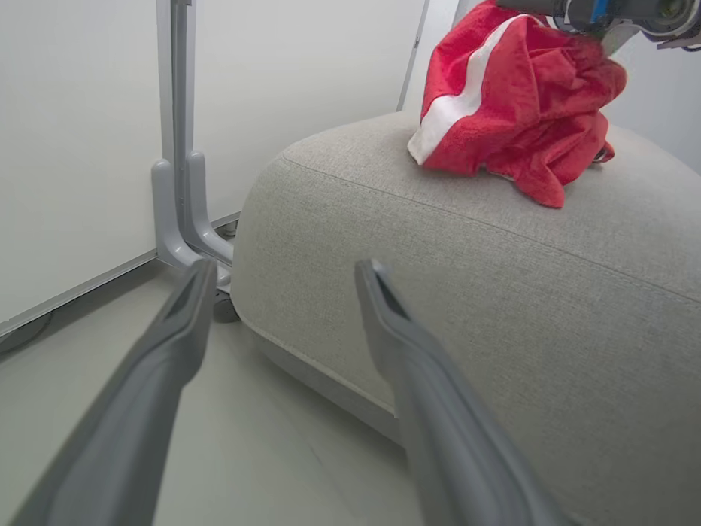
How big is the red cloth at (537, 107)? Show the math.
Real span: about 16.6 cm
Edges: (428, 73), (607, 129)
Span in pixels = sqrt((607 - 428)^2 + (129 - 73)^2) = 188 px
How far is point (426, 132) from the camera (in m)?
0.331
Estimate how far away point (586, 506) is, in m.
0.297
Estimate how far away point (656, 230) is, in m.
0.278
